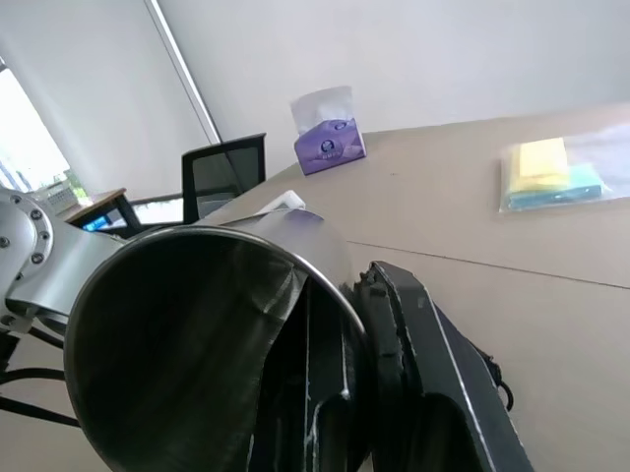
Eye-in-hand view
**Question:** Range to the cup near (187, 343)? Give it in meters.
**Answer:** 0.110

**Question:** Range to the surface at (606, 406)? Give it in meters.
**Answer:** 0.186

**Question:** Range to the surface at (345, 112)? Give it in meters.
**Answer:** 0.716

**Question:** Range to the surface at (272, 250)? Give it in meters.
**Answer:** 0.065

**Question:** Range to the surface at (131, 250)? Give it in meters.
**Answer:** 0.068

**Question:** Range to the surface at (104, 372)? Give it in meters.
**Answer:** 0.081

